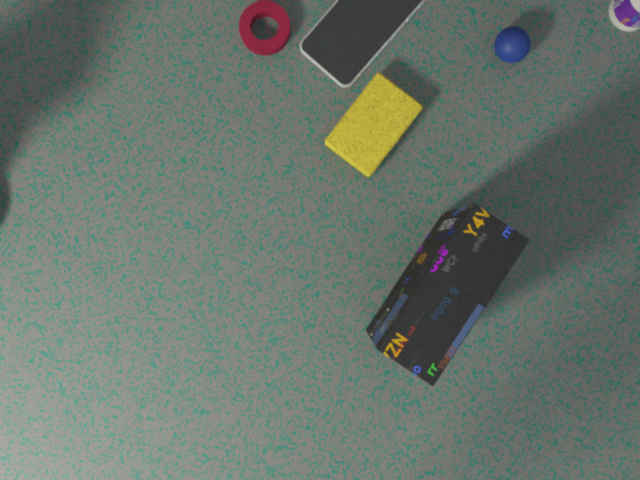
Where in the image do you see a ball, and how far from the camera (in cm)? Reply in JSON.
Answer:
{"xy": [512, 44], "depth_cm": 87.5}

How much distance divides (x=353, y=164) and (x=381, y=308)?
16.2 cm

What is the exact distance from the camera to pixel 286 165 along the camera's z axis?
0.912 m

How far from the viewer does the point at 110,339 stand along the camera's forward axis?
909 mm

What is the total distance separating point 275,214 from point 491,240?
28.0 cm

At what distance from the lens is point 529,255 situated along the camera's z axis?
2.987 ft

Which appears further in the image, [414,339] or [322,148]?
[322,148]

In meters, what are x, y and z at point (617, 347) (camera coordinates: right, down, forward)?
(0.336, 0.122, 0.909)

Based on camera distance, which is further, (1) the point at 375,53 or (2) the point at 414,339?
(1) the point at 375,53

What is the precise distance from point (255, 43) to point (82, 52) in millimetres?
199

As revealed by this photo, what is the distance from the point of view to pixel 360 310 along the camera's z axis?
2.984 feet

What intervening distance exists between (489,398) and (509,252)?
25.1cm

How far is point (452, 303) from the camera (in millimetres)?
721

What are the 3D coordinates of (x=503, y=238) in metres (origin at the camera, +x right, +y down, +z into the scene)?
(0.165, -0.001, 0.722)

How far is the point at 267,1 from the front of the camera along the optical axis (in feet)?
2.938

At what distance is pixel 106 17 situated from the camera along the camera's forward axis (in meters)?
0.914

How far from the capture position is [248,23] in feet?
2.937
